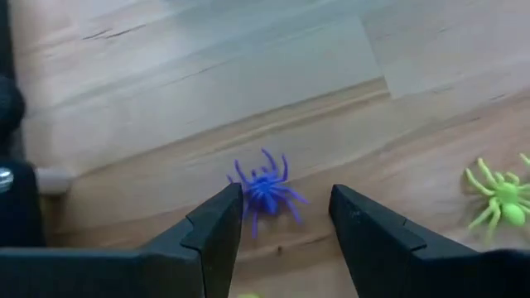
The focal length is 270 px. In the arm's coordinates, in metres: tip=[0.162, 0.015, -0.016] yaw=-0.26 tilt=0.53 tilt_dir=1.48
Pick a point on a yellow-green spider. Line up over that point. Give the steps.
Yellow-green spider: at (501, 199)
Where the gripper would land: (291, 197)
Error right in the image ≈ 0.080 m
Error up in the image ≈ -0.001 m
Image right, in the arm's axes = (cos(yaw), sin(yaw)) = (cos(-0.26), sin(-0.26)) = (0.966, -0.257)
Image up, in the arm's axes = (-sin(yaw), cos(yaw)) = (0.257, 0.966)
Move = error right * image right + error up * image up = 0.080 * (0.966, -0.257) + (-0.001) * (0.257, 0.966) = (0.077, -0.022) m
Target = tip + move = (0.162, 0.015) + (0.077, -0.022) = (0.239, -0.007) m
Length of the move = sqrt(0.077^2 + (-0.022)^2) = 0.080 m
Lined up to begin with (within 0.02 m)? 0.080 >= 0.02, so no
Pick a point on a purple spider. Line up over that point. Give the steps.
Purple spider: at (267, 190)
Where the gripper would land: (291, 197)
Error right in the image ≈ -0.010 m
Error up in the image ≈ 0.003 m
Image right, in the arm's axes = (cos(yaw), sin(yaw)) = (cos(-0.26), sin(-0.26)) = (0.966, -0.257)
Image up, in the arm's axes = (-sin(yaw), cos(yaw)) = (0.257, 0.966)
Move = error right * image right + error up * image up = -0.010 * (0.966, -0.257) + 0.003 * (0.257, 0.966) = (-0.009, 0.005) m
Target = tip + move = (0.162, 0.015) + (-0.009, 0.005) = (0.153, 0.020) m
Length of the move = sqrt((-0.009)^2 + 0.005^2) = 0.010 m
Lined up to begin with (within 0.02 m)? 0.010 < 0.02, so yes
